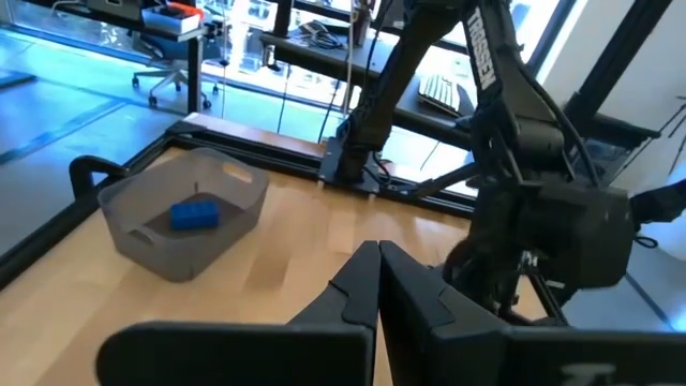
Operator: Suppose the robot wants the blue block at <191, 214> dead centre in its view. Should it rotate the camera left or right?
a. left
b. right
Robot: a.
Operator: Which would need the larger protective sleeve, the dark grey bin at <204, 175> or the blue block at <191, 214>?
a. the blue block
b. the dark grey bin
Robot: b.
